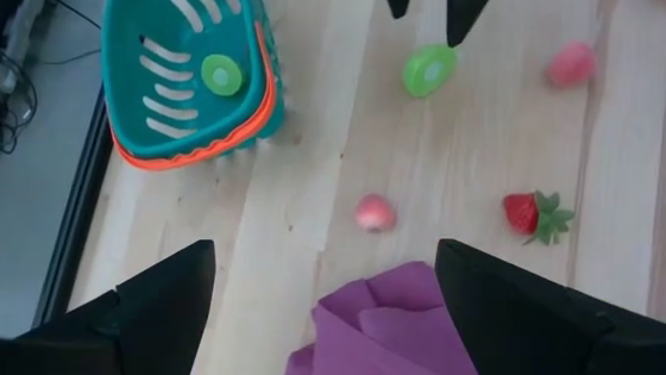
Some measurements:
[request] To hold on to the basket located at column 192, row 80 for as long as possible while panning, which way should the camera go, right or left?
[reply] Left.
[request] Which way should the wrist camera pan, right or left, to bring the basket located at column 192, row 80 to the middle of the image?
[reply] Left.
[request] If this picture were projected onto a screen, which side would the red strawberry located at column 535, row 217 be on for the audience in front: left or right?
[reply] Right.
